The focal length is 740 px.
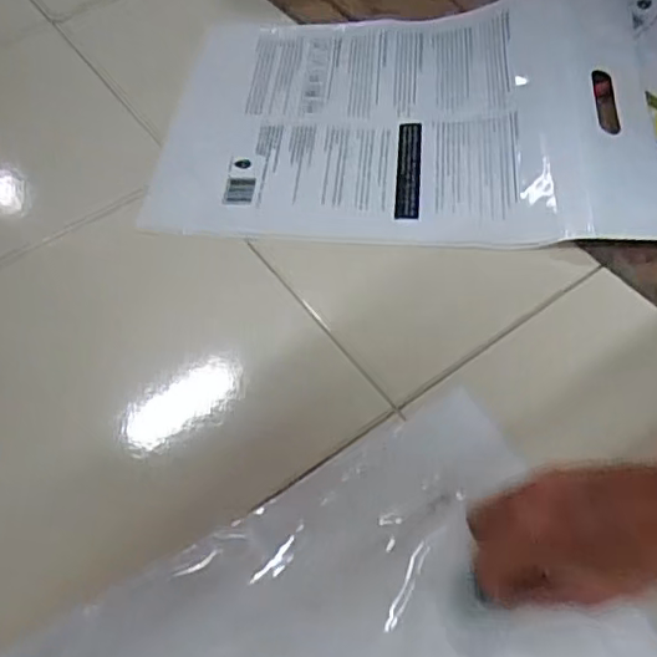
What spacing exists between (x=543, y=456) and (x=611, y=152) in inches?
11.61

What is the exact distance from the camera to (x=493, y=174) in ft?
2.096

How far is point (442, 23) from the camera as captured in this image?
739mm

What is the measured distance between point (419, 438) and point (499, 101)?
1.140 ft

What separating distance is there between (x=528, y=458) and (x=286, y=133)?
1.273 feet

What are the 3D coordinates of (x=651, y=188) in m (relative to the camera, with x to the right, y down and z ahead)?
(0.266, -0.115, 0.597)

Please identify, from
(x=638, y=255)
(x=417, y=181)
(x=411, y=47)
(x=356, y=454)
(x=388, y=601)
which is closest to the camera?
(x=388, y=601)

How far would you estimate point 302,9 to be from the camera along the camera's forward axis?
2.783ft

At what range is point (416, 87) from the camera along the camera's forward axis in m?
0.707

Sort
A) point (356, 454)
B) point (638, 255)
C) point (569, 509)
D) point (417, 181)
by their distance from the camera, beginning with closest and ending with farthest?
point (569, 509) → point (356, 454) → point (638, 255) → point (417, 181)

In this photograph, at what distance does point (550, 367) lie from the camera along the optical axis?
20.63 inches

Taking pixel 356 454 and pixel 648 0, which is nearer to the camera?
pixel 356 454

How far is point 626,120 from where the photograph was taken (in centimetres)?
65.4

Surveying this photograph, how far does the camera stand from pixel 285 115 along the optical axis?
723 mm

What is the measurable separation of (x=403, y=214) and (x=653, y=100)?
25.9cm

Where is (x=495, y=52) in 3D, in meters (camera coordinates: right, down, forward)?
(0.165, -0.272, 0.711)

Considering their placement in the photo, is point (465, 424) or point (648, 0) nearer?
point (465, 424)

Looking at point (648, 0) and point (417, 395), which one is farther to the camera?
point (648, 0)

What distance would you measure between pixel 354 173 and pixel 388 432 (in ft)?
0.860

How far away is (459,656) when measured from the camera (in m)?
0.429

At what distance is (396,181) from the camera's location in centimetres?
65.4

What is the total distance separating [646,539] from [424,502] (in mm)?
147

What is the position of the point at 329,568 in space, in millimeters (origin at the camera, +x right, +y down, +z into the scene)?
(0, 146, 460)
